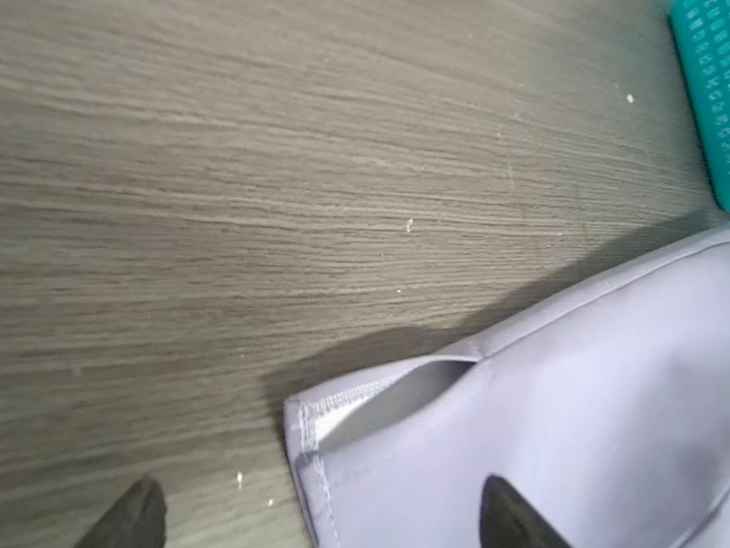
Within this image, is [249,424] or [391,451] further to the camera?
[391,451]

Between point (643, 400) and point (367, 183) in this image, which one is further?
point (643, 400)

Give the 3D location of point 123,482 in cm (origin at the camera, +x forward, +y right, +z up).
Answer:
(10.5, -6.2, -5.0)

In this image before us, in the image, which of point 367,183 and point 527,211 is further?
point 527,211

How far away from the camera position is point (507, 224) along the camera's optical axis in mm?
225

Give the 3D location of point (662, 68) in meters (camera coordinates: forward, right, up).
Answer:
(0.412, 0.256, 0.169)

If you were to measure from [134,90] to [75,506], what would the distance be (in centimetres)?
10.8

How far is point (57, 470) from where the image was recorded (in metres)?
0.097

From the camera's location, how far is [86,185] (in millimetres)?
111

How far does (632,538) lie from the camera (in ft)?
0.675

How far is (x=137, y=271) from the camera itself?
0.115m

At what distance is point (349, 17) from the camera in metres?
0.186

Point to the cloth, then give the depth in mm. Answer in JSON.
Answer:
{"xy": [587, 458], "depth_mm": 203}

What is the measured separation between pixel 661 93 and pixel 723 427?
264mm

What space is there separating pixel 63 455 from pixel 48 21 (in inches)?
4.38

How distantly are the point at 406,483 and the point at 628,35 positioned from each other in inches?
15.50

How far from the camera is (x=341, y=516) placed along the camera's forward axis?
136 millimetres

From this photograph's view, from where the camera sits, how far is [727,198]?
0.412 m
